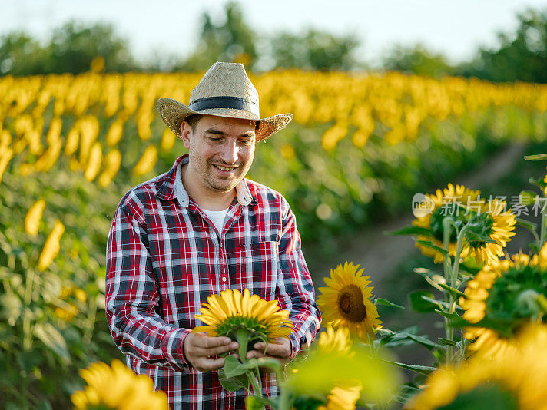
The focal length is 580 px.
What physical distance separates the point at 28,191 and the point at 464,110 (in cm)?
944

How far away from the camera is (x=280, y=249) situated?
1899 mm

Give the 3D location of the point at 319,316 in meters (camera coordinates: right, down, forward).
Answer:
(0.14, 0.34, 1.75)

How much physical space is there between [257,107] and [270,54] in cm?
3554

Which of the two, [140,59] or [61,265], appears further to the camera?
[140,59]

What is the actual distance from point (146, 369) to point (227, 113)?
2.57 feet

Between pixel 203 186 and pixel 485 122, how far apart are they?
10.6 m

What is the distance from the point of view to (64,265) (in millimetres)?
3075

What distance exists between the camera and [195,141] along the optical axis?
5.79ft

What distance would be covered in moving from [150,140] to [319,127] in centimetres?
229

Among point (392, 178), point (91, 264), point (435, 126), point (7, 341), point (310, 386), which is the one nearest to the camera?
point (310, 386)

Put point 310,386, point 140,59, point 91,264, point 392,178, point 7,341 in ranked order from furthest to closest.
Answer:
point 140,59
point 392,178
point 91,264
point 7,341
point 310,386

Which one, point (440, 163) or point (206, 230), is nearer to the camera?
point (206, 230)

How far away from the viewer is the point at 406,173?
23.5 feet

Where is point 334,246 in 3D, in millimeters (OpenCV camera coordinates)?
(601, 412, 5709)

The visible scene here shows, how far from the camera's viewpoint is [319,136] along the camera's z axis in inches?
267

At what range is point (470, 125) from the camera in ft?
33.3

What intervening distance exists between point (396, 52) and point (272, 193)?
91.6ft

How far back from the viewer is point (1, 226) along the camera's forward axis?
3.12 m

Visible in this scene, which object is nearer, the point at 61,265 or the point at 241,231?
the point at 241,231

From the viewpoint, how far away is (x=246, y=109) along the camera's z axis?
1.75 metres

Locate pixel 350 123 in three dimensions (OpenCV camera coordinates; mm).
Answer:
(996, -1045, 7478)

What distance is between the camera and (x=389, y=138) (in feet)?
24.6
